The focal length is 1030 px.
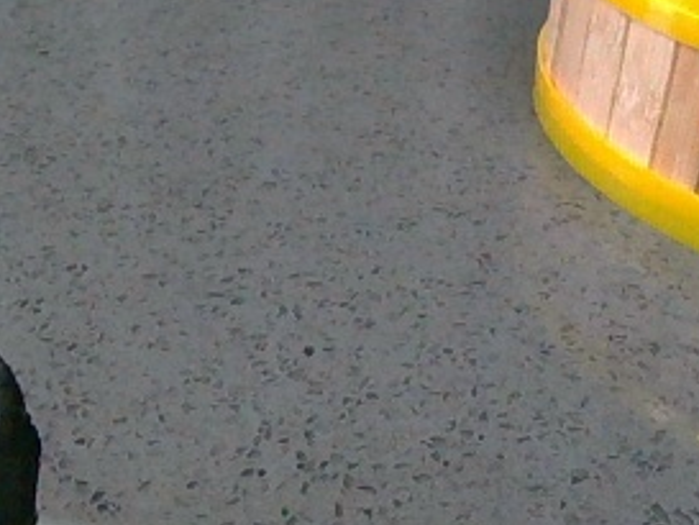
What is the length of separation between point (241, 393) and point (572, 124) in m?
0.135

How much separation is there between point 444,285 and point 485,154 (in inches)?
2.73

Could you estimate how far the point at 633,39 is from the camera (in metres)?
0.258

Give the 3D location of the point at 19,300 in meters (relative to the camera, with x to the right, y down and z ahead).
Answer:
(-0.075, 0.009, 0.234)

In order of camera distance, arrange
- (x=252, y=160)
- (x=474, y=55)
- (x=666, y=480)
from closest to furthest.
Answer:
(x=666, y=480), (x=252, y=160), (x=474, y=55)

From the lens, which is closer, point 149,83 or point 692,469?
point 692,469

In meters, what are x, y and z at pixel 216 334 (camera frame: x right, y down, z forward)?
(-0.029, 0.016, 0.227)

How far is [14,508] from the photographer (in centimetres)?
9.3

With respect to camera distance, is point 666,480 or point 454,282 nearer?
point 666,480

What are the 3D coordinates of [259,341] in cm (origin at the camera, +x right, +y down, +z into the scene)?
(-1.9, 1.7, 22.5)

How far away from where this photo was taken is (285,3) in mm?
400

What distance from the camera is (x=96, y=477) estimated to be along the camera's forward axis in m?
0.192

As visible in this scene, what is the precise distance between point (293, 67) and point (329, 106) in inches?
1.26

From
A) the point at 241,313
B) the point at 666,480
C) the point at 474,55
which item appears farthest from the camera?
the point at 474,55

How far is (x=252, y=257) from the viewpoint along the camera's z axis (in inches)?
9.91

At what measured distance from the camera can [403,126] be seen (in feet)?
1.030

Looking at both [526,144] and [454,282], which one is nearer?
[454,282]

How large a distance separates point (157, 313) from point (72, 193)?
6.0cm

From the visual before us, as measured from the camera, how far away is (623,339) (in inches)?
9.09

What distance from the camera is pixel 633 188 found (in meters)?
0.271

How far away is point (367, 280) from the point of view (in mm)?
245

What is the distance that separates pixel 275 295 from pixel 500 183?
0.270 ft

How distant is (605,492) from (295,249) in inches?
3.91
